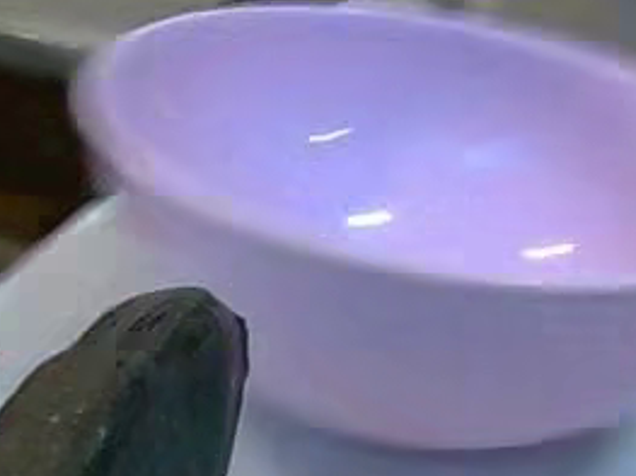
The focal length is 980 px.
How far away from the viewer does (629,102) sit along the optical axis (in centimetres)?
24.7

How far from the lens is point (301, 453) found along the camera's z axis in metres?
0.207

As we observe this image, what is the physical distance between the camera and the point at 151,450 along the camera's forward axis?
7.7 cm

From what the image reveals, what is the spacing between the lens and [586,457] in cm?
21.3

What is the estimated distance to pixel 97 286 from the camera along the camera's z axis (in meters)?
0.253

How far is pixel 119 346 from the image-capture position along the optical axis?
0.274 feet

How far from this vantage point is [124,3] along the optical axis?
0.441 metres
